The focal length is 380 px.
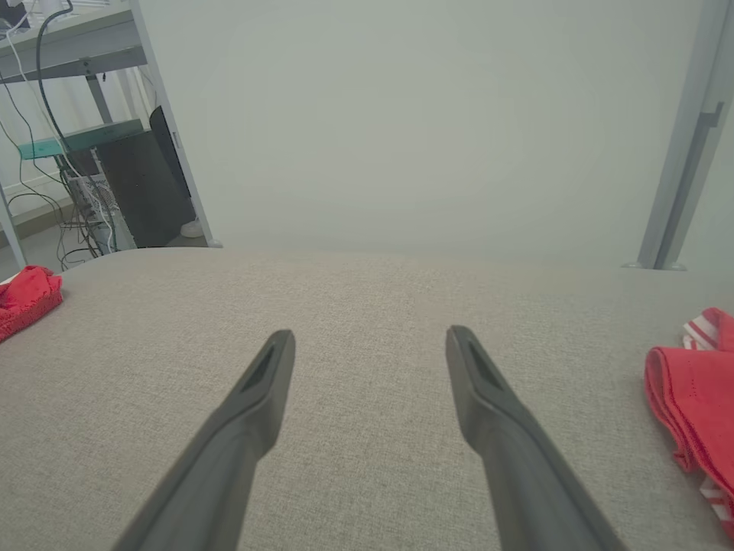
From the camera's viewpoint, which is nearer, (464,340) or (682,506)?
(464,340)

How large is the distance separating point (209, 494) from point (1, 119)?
3.102m

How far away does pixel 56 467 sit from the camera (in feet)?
0.796

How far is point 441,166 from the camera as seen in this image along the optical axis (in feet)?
2.386

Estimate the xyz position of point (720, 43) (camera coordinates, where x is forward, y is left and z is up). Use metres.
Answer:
(0.524, -0.489, 0.323)

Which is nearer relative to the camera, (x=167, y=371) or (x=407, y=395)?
(x=407, y=395)

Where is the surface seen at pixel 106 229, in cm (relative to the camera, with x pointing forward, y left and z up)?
(154.4, 106.7, 18.8)

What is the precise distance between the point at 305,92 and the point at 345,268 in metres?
0.453

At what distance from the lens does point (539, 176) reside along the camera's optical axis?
0.680 meters

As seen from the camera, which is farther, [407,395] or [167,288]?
[167,288]

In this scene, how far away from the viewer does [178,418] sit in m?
0.266

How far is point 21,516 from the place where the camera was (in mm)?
218

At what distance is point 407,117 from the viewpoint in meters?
0.709

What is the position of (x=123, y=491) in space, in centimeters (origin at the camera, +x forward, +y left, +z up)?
(22.3, 15.4, -13.6)

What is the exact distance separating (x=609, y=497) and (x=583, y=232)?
60.6 centimetres

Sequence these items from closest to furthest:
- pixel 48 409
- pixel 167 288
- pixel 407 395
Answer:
pixel 407 395 → pixel 48 409 → pixel 167 288

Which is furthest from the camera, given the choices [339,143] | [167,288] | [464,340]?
[339,143]

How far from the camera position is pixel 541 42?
596 mm

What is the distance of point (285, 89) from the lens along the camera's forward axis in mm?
760

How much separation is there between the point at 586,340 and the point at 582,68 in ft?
1.614

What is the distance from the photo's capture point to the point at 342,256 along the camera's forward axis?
512mm

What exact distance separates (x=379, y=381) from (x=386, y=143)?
1.872ft

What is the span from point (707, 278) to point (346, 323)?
0.378 meters
